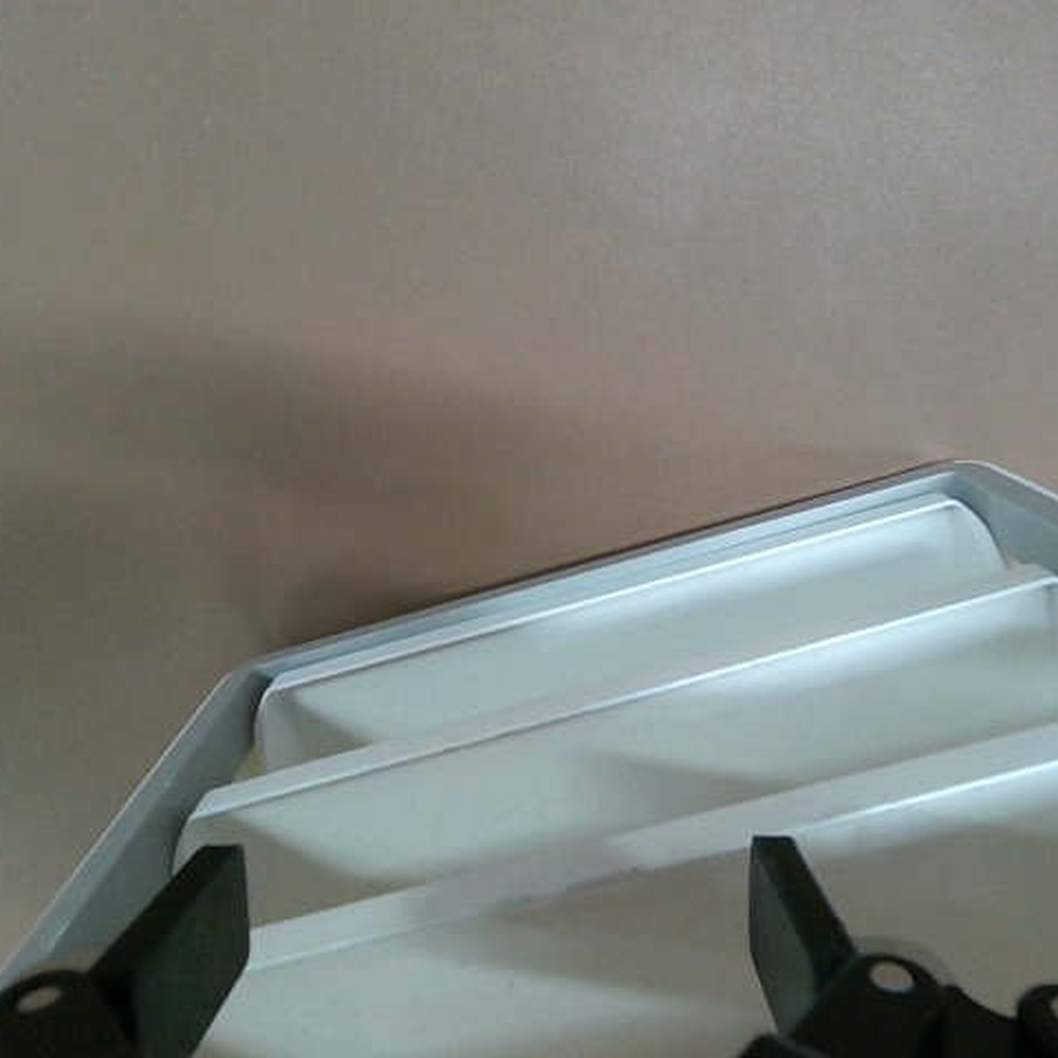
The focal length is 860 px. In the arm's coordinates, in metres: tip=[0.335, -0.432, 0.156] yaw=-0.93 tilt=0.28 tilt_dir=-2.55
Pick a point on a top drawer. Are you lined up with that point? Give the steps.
Top drawer: at (552, 1001)
Spot straight below the gripper: (531, 551)
Error right in the image ≈ 0.009 m
Error up in the image ≈ -0.038 m
Image right, in the arm's axes = (cos(yaw), sin(yaw)) = (cos(-0.93), sin(-0.93)) = (0.598, -0.802)
Image up, in the arm's axes = (-sin(yaw), cos(yaw)) = (0.802, 0.598)
Move = error right · image right + error up · image up = 0.009 · (0.598, -0.802) + (-0.038) · (0.802, 0.598) = (-0.025, -0.030) m
Target = tip + move = (0.335, -0.432) + (-0.025, -0.030) = (0.310, -0.462) m
Length of the move = √((-0.025)² + (-0.030)²) = 0.039 m
Lined up (within 0.02 m)? 0.039 ≥ 0.02, so no
